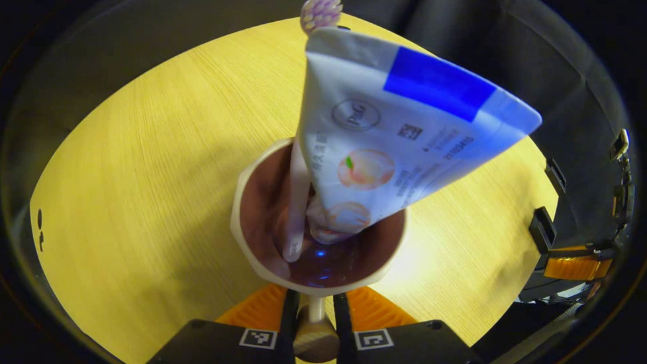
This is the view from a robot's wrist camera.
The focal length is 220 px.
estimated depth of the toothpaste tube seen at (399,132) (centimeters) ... 5
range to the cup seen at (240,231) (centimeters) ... 7
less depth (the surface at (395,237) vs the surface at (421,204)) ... surface at (395,237)
